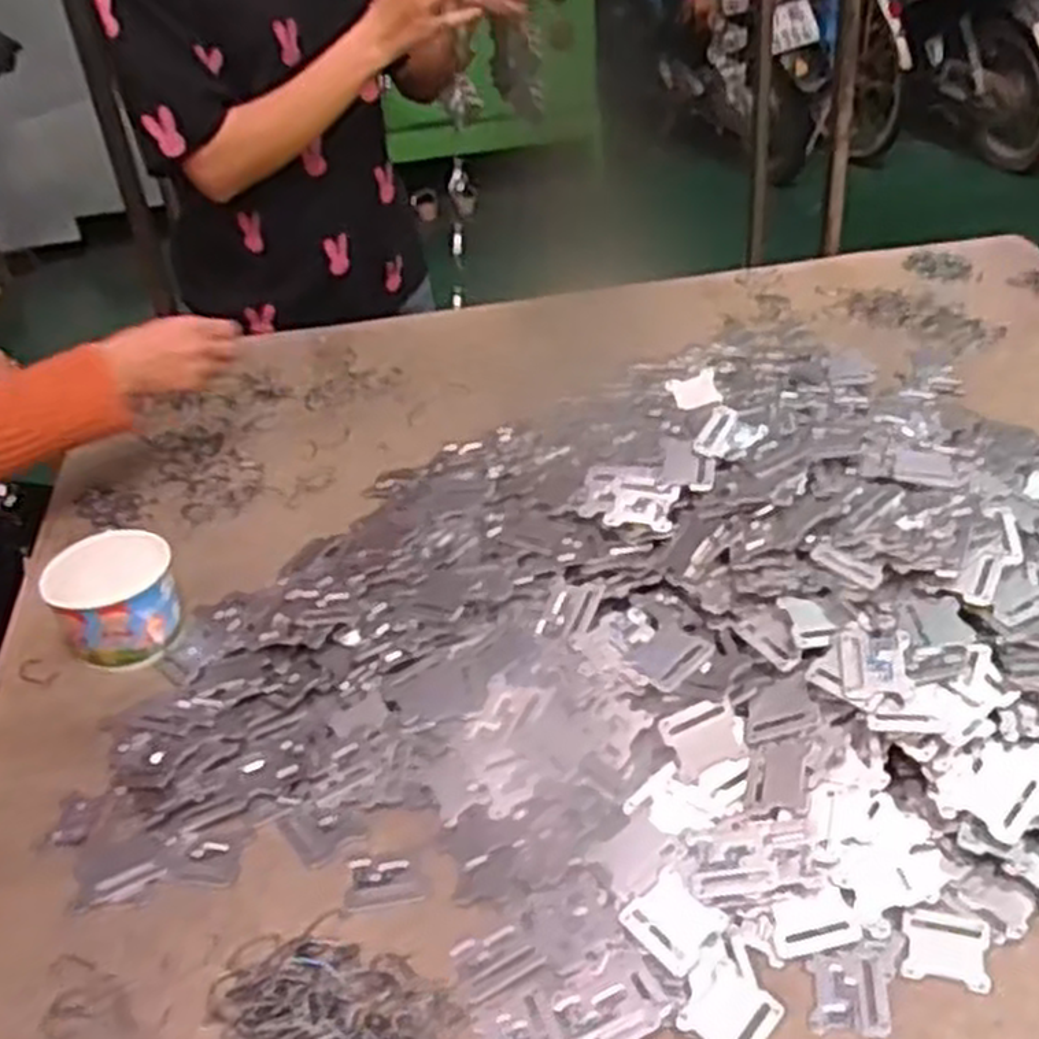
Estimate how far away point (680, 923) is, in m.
0.61
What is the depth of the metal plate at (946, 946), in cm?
61.6
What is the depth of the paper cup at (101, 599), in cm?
83.9
